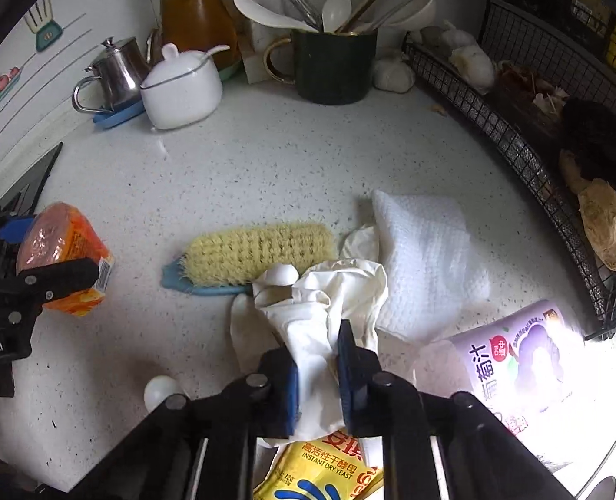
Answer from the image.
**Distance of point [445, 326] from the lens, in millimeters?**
130 mm

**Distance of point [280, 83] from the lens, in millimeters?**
265 mm

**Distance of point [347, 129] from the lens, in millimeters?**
215 mm

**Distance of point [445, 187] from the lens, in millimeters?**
181 mm

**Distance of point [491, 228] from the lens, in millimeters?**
163 mm

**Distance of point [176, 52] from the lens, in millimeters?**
179 mm

